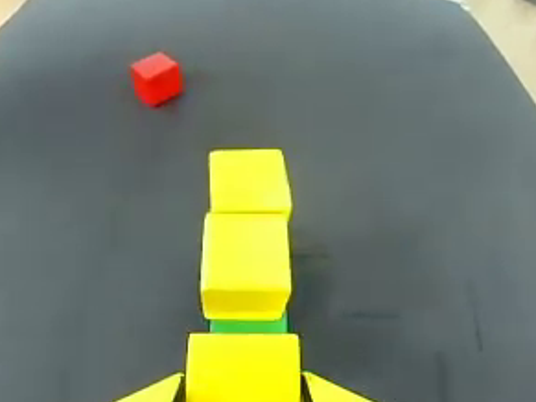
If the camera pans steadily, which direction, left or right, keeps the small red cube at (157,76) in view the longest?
Left
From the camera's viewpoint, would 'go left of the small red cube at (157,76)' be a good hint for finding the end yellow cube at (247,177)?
No
